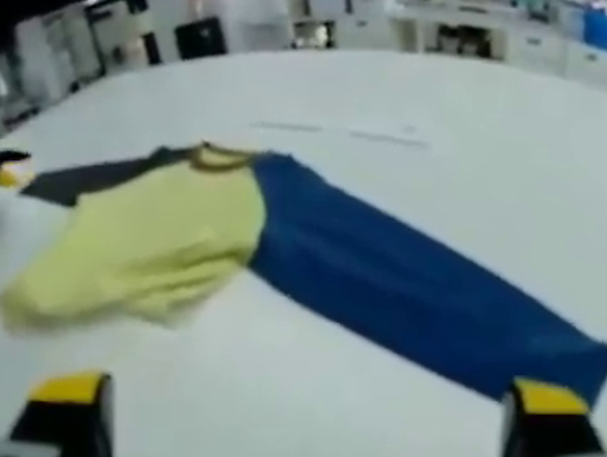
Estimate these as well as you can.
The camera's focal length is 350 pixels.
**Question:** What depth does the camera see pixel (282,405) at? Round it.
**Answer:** The camera sees pixel (282,405) at a depth of 20 centimeters.

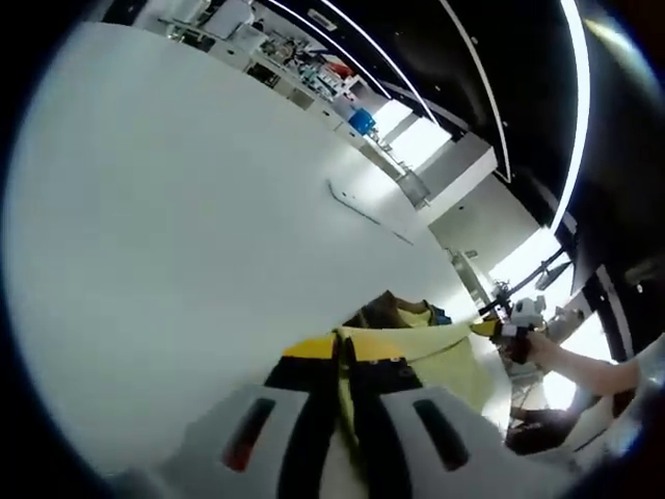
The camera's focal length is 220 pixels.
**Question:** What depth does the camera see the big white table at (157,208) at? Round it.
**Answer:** The camera sees the big white table at (157,208) at a depth of 11 centimeters.

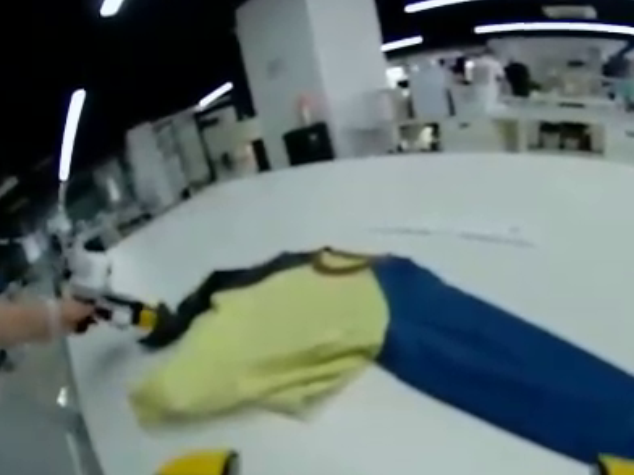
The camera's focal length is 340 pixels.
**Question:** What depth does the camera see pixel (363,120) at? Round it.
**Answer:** The camera sees pixel (363,120) at a depth of 313 centimeters.

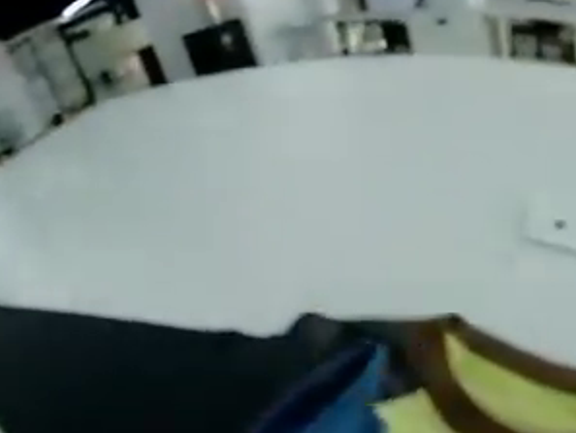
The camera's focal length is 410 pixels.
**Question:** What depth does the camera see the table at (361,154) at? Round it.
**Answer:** The camera sees the table at (361,154) at a depth of 44 centimeters.

